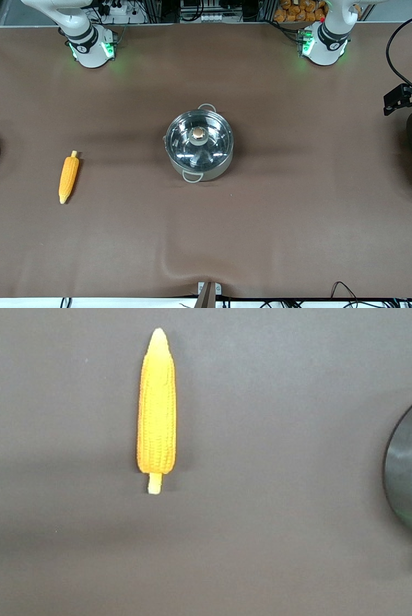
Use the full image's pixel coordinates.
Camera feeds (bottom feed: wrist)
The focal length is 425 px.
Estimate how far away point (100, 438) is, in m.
0.569
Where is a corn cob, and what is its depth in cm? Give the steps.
Position in the image: (157, 411)
Edges: (156, 329), (156, 494)
Span in pixels = 494 - 329 = 165 px
Actual span ≈ 20.8 cm
Distance from the camera = focal length * actual span / span in pixels = 425 * 20.8 / 165 = 53.6 cm
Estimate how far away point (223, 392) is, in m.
0.557
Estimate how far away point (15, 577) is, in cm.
61.4
